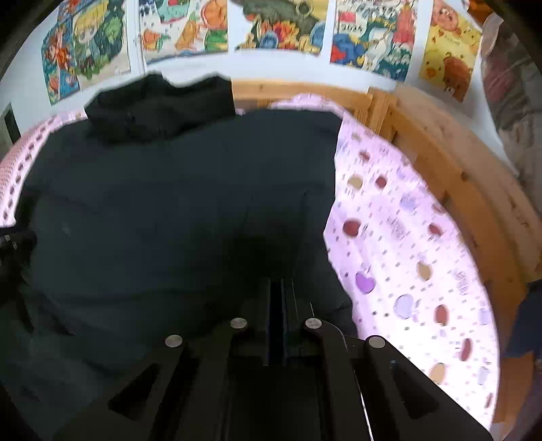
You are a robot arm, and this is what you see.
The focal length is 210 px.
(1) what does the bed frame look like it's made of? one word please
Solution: wood
(2) Am I right that the bed sheet near (406, 254) is closer to the camera than pixel (333, 116), or not?
Solution: Yep.
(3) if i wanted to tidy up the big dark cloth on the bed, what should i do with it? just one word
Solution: fold
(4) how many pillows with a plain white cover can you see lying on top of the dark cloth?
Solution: there aren't any white pillows on the dark cloth.
(5) Can you tell if pixel (396, 208) is more than 10 inches away from the camera?
Solution: Nope.
